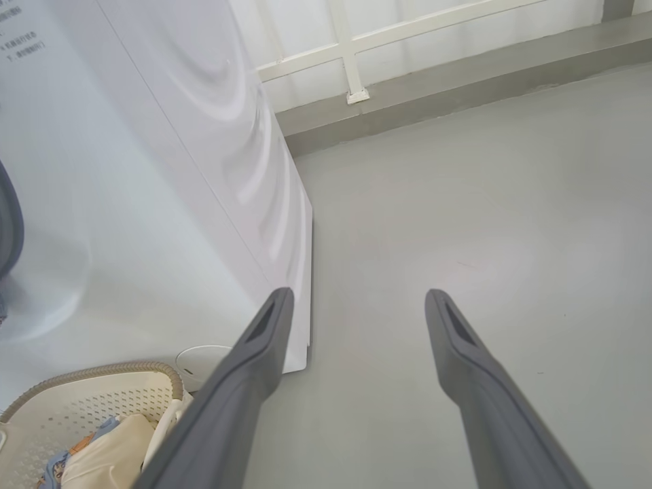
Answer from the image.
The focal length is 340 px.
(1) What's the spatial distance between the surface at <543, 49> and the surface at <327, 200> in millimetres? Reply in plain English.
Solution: The estimated distance from the surface at <327, 200> to the surface at <543, 49> is 845 mm.
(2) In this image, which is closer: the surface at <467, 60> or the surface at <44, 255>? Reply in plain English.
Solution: Of the surface at <467, 60> and the surface at <44, 255>, nearest the camera position is the surface at <44, 255>.
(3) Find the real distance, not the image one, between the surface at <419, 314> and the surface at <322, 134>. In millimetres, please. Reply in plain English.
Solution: distance from the surface at <419, 314> to the surface at <322, 134> is roughly 743 mm
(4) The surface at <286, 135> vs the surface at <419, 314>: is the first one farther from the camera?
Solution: yes
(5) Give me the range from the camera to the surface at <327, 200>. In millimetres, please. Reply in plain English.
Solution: From where the picture was taken, the surface at <327, 200> is about 884 mm away.
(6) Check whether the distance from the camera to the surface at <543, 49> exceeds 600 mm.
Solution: yes
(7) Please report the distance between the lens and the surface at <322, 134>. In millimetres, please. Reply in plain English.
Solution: The surface at <322, 134> has a depth from the camera of 1095 mm.
